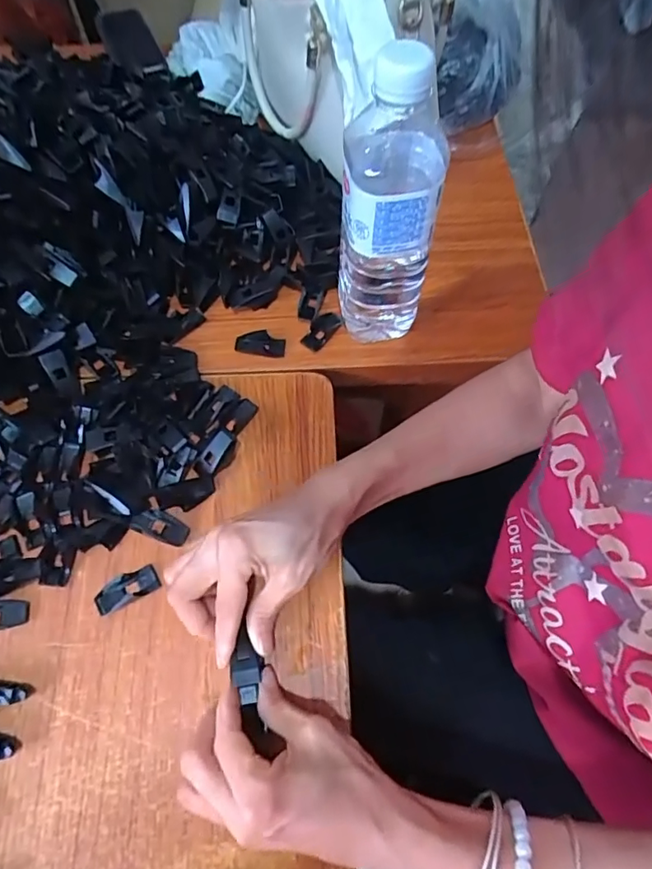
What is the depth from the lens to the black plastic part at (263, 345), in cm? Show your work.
Edges: (236, 339), (285, 347)
True span across the line of sight ≈ 4.3 cm
Apparent span = √((285 − 236)² + (347 − 339)²) = 50 px
Focal length ≈ 530 px
Distance = focal length × true span ÷ apparent span = 530 × 4.3 ÷ 50 = 45.6 cm
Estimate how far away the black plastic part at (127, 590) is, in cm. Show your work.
Edges: (95, 605), (157, 573)
True span across the line of sight ≈ 4.8 cm
Apparent span = √((157 − 95)² + (605 − 573)²) = 70 px
Distance = focal length × true span ÷ apparent span = 530 × 4.8 ÷ 70 = 36.3 cm
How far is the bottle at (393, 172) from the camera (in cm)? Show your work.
Edges: (400, 39), (389, 340)
True span across the line of sight ≈ 21.5 cm
Apparent span = √((400 − 389)² + (340 − 39)²) = 301 px
Distance = focal length × true span ÷ apparent span = 530 × 21.5 ÷ 301 = 37.9 cm
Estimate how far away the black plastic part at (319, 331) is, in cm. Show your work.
Edges: (335, 313), (306, 347)
True span across the line of sight ≈ 3.9 cm
Apparent span = √((335 − 306)² + (347 − 313)²) = 45 px
Distance = focal length × true span ÷ apparent span = 530 × 3.9 ÷ 45 = 45.9 cm
